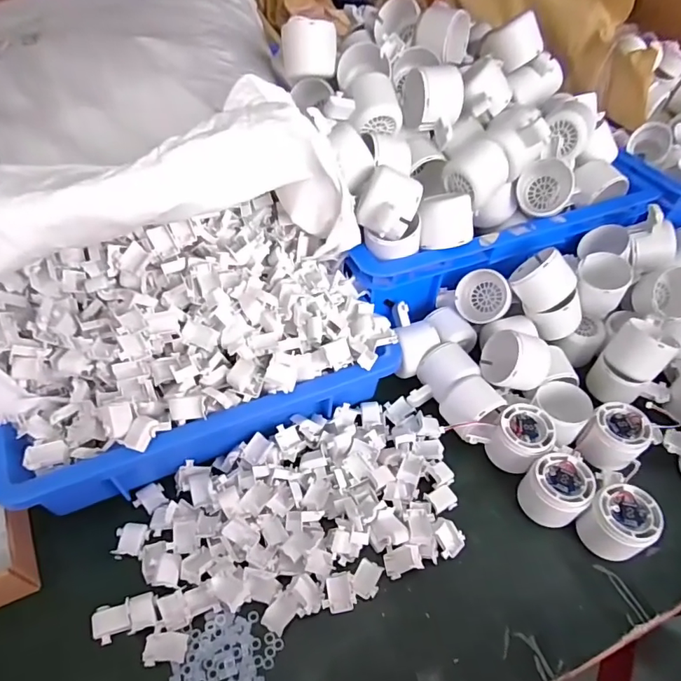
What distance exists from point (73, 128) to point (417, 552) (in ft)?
1.57

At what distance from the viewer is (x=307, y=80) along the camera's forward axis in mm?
601

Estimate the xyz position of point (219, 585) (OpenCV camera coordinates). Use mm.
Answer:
(-103, 210, 388)

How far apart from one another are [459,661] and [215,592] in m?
0.21

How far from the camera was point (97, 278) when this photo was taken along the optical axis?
0.46m

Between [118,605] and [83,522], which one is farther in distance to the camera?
[83,522]

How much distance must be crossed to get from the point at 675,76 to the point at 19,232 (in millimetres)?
908

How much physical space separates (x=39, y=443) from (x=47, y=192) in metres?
0.20

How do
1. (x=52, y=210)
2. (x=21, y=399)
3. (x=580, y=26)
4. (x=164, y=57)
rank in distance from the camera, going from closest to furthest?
(x=52, y=210) < (x=21, y=399) < (x=164, y=57) < (x=580, y=26)

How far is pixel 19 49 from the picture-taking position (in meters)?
0.52

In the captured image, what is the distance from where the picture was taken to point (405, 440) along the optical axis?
48.7 centimetres

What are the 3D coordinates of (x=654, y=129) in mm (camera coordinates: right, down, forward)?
(451, -296, 743)

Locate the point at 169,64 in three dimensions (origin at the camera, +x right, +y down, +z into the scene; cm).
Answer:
(-16.2, -25.6, 50.2)

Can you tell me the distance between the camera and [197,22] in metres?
0.59

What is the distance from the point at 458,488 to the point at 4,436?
41.3cm

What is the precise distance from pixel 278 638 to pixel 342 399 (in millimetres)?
230

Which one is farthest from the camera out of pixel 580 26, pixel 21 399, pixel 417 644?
pixel 580 26

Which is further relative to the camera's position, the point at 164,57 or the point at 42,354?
the point at 164,57

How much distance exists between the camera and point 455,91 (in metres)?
0.55

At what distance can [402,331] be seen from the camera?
0.55 meters

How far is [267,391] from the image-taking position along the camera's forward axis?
17.61 inches

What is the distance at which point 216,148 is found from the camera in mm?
373
